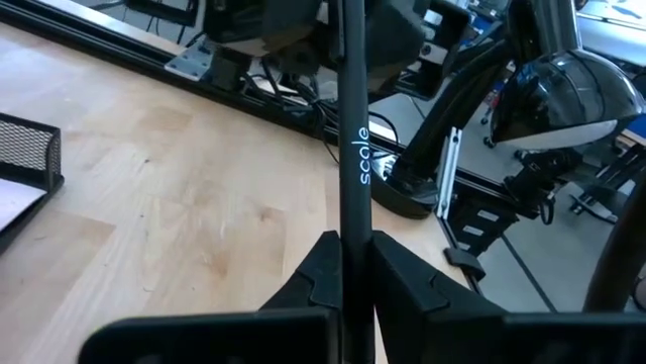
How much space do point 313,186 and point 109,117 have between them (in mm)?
250

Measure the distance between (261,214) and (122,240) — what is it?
13.0 centimetres

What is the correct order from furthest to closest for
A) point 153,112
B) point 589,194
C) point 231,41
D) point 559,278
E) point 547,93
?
point 589,194, point 559,278, point 153,112, point 547,93, point 231,41

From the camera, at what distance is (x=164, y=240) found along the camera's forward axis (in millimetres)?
273

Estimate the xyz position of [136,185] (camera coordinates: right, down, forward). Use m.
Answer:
(-0.178, 0.000, 0.307)

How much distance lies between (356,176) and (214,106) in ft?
1.455

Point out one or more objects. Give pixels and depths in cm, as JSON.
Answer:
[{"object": "black pen", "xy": [352, 142], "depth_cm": 10.2}]

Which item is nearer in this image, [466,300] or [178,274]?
[466,300]

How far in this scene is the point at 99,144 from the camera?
1.073 feet

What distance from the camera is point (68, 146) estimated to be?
0.309 meters

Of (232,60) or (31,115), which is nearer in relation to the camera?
(31,115)

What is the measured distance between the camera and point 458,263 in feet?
1.364

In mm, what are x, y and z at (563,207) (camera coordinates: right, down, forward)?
(2798, 261, 3803)

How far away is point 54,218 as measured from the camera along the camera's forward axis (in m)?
0.248

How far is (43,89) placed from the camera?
0.358 metres

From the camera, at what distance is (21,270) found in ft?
0.691

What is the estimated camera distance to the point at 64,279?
0.710ft

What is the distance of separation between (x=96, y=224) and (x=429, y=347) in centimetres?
28.4
